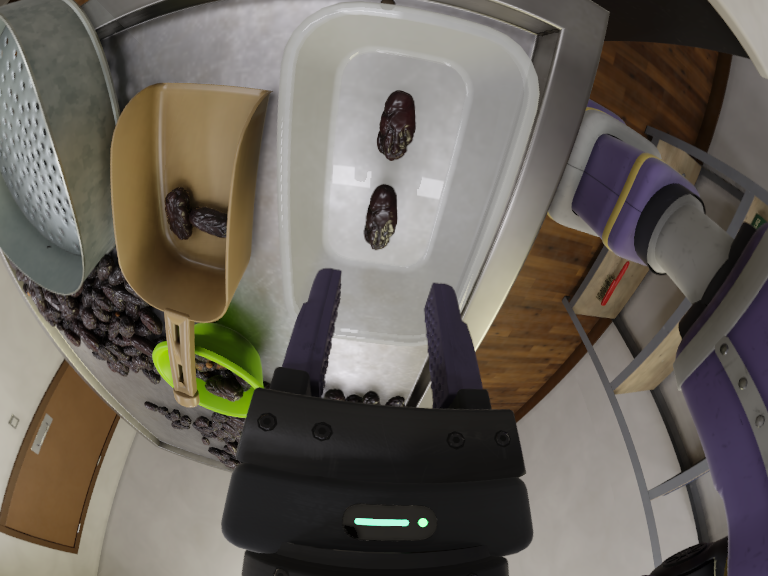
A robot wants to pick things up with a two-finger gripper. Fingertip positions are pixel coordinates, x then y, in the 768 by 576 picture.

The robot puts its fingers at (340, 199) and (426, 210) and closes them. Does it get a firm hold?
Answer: Yes

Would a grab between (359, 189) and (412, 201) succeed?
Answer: Yes

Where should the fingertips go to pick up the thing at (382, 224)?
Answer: [[351, 205], [413, 218]]

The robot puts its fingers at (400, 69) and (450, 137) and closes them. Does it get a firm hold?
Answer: No

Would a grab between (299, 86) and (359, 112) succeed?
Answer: No

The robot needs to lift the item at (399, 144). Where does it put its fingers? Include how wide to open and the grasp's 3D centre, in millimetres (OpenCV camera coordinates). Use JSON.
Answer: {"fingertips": [[361, 117], [432, 130]], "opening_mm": 42, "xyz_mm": [8, -94, 150]}

